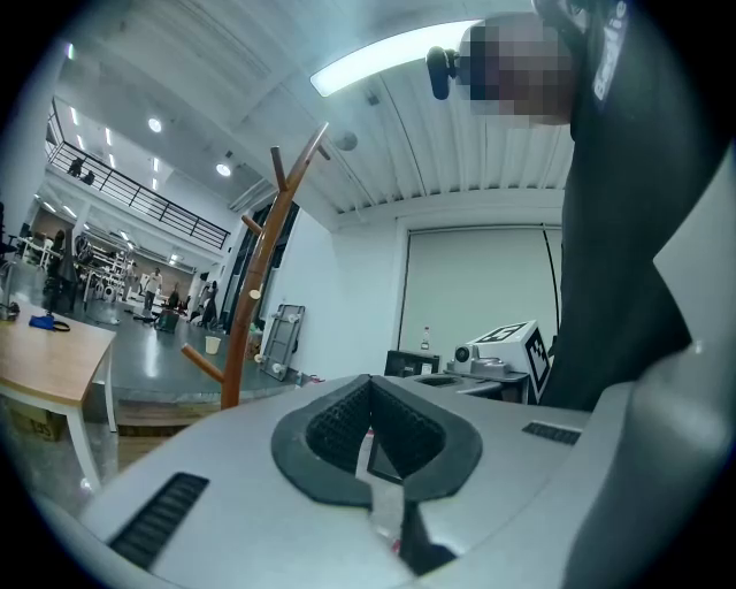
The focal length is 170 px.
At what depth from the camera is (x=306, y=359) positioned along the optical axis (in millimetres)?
2273

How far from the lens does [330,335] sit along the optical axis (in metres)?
2.218

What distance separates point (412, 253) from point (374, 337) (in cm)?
120.2

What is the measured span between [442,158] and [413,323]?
1880 millimetres

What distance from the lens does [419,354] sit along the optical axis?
3.854 feet

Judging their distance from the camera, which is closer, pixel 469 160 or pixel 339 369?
pixel 469 160

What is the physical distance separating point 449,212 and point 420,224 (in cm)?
42.5

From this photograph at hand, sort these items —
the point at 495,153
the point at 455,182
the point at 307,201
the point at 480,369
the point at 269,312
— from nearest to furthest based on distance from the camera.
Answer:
the point at 480,369 < the point at 495,153 < the point at 455,182 < the point at 307,201 < the point at 269,312

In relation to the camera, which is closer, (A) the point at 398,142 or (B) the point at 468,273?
(A) the point at 398,142

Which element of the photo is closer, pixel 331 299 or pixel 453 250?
pixel 453 250

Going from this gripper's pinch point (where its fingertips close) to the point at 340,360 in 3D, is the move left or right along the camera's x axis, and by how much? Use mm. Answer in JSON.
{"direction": "left", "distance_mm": 349}

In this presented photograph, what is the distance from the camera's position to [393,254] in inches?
85.67

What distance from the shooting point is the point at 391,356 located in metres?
1.275

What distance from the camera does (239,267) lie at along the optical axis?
5147 millimetres

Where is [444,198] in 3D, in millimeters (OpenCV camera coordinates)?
(962, -1173, 1947)

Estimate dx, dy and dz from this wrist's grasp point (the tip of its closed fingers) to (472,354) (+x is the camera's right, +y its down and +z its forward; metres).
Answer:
(0.106, 0.018, 0.059)

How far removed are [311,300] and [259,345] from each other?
1.531 meters

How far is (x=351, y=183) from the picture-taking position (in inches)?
82.15

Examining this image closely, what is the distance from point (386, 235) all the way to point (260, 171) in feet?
5.842

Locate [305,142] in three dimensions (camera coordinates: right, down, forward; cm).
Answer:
(-68.4, -161.2, 147.4)

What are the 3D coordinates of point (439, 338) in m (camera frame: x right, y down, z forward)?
(0.790, 0.534, 1.806)

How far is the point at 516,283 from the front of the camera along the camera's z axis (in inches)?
61.63

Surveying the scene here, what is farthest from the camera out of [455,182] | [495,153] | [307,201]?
[307,201]

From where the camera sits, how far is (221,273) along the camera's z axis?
16.768ft

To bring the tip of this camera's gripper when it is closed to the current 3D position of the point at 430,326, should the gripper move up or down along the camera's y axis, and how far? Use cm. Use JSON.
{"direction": "down", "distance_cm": 35.1}

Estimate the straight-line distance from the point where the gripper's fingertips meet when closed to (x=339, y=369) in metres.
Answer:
2.143

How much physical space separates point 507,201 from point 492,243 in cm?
53.2
